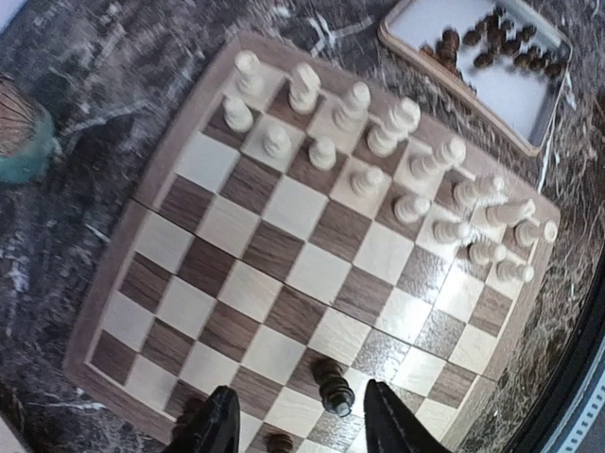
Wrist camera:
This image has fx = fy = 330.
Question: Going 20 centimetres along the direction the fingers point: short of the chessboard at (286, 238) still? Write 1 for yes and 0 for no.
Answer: 0

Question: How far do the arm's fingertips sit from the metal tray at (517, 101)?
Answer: Roughly 29.2 centimetres.

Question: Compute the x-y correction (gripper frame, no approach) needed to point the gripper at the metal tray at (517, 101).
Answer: 19.6 centimetres to the right, then 9.8 centimetres up.

